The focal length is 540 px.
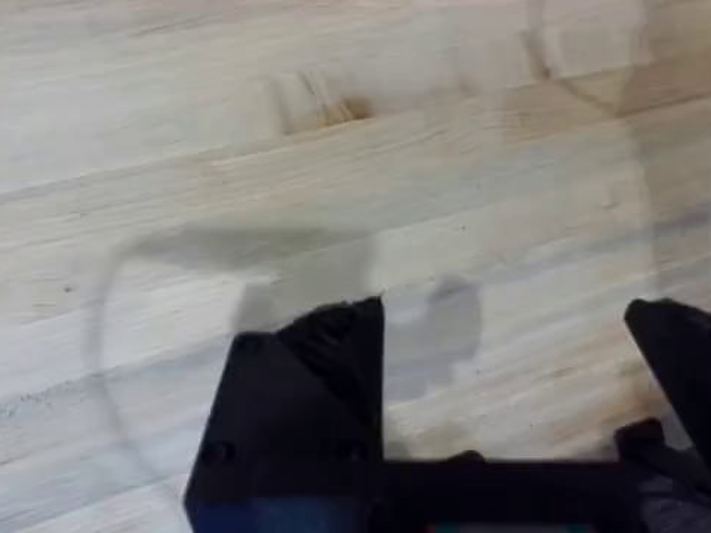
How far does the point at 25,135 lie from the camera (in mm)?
391

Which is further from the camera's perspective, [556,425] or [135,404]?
[556,425]

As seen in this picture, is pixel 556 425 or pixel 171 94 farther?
pixel 556 425

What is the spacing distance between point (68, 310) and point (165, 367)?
78 millimetres

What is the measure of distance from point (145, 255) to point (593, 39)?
0.418 metres

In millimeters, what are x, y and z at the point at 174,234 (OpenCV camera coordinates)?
(-134, -23, 408)

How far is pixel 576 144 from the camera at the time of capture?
46.8 cm

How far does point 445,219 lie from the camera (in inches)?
17.54

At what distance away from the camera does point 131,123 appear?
0.403m

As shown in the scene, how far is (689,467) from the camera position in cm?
42.4

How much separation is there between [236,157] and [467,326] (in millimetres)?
230

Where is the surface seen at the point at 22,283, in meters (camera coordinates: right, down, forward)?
(-0.232, 0.012, 0.390)

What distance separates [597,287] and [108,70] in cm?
43.1

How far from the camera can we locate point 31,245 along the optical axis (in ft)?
1.283

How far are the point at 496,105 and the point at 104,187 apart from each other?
1.037 ft

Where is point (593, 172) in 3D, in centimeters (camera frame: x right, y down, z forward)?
(21.2, -8.4, 47.0)

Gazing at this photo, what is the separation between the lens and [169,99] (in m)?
0.408

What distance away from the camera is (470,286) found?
1.475 feet

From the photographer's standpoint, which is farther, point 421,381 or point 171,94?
point 421,381

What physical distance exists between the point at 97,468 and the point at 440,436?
0.858 feet

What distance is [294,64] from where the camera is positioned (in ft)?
1.391
